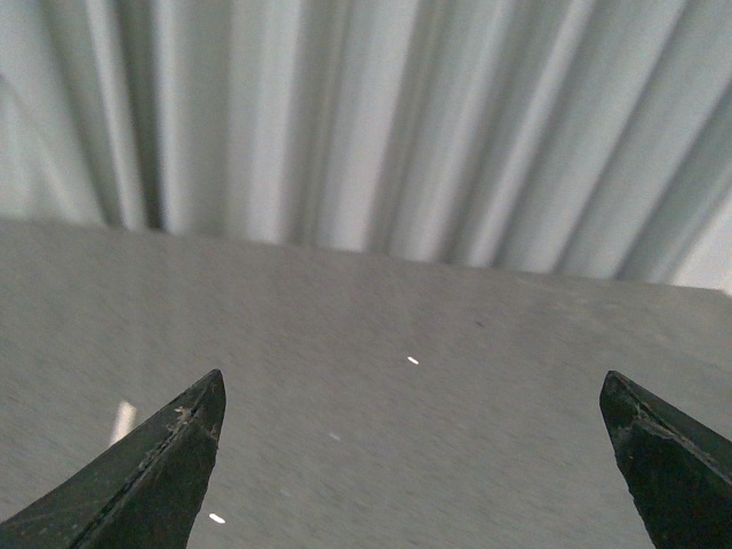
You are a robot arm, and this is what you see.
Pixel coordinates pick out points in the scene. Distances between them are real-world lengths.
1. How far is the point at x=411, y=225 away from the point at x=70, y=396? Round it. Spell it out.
Fifty centimetres
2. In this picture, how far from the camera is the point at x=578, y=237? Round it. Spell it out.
Seventy-five centimetres
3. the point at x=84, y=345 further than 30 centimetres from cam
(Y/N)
Y
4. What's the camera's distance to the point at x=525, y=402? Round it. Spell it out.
Fifty centimetres
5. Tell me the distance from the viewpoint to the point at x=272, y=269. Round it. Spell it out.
Sixty-two centimetres
